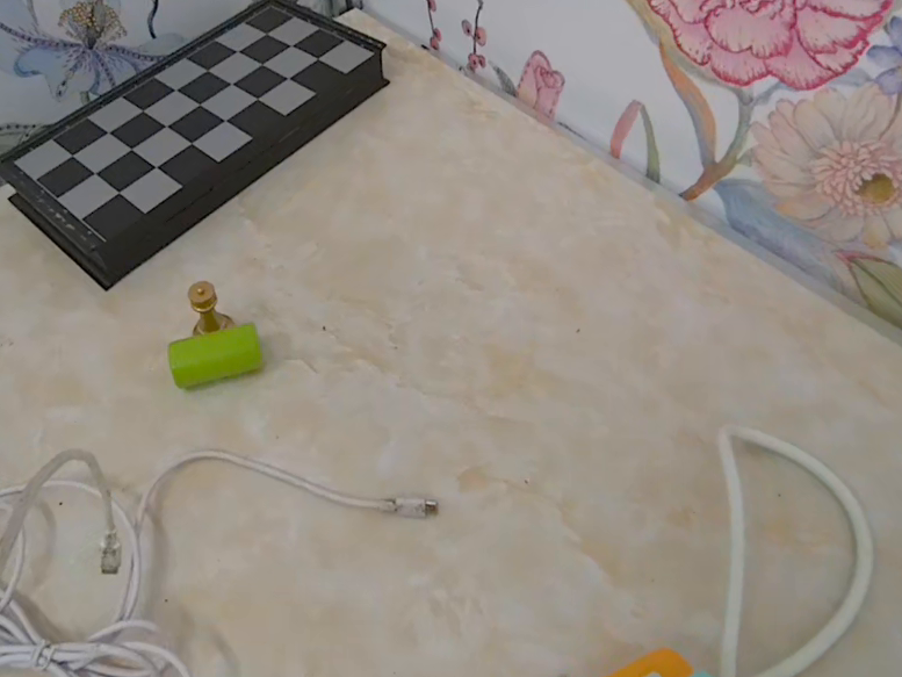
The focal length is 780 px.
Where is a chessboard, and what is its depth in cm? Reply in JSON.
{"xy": [149, 157], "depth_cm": 62.9}
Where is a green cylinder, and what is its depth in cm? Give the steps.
Location: (218, 355)
Edge pixels: (169, 368), (259, 344)
Apparent size = √((259 - 169)² + (368 - 344)²) = 93 px
Actual size ≈ 5.9 cm
Depth = focal length · actual size / apparent size = 780 · 5.9 / 93 = 49.5 cm
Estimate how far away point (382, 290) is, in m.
0.56
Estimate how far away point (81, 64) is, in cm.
74.3
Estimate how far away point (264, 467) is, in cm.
47.2
